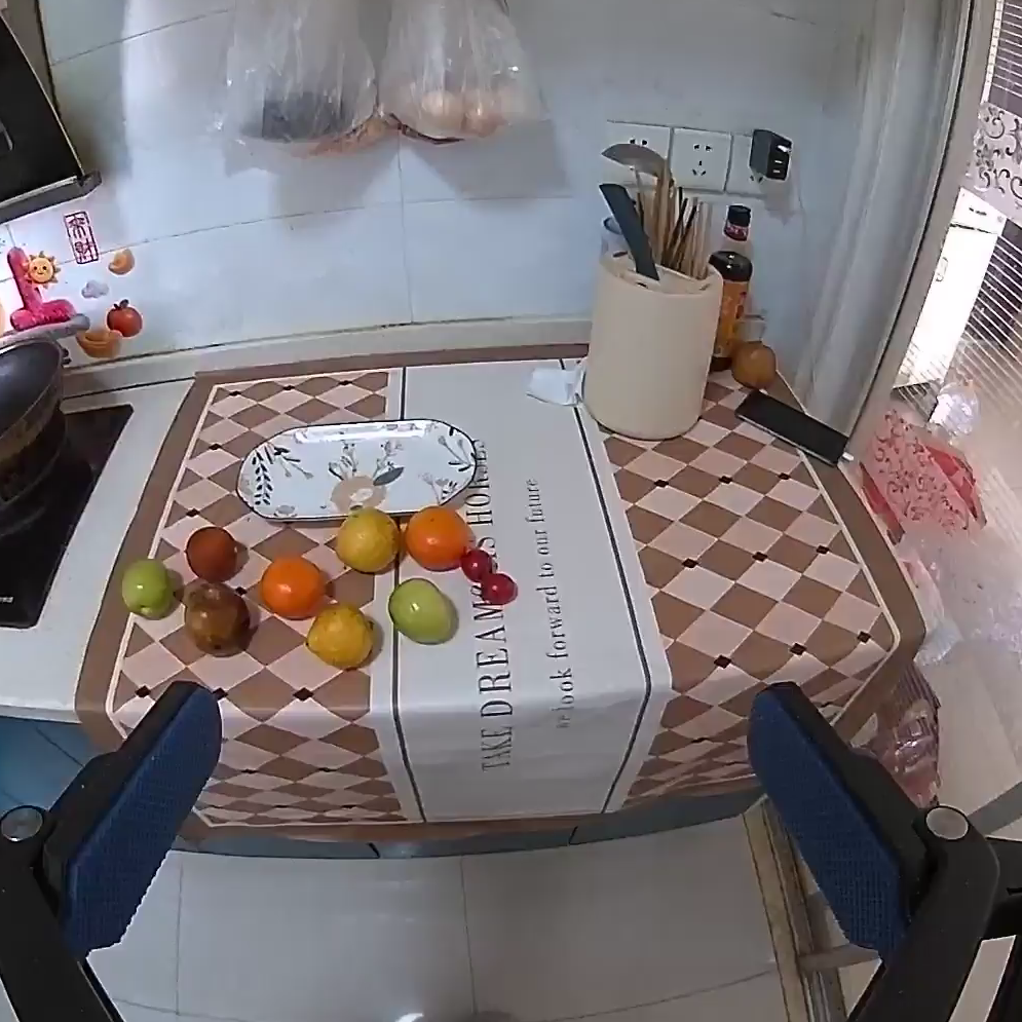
To put the beige cylinder at pixel (x=650, y=328) on the opposite side of the green apple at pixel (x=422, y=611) in the camera's view, should it be moved left or right? -> left
A bar sliding in from the right side of the image would reach which one last, the beige cylinder at pixel (x=650, y=328) or the green apple? -> the green apple
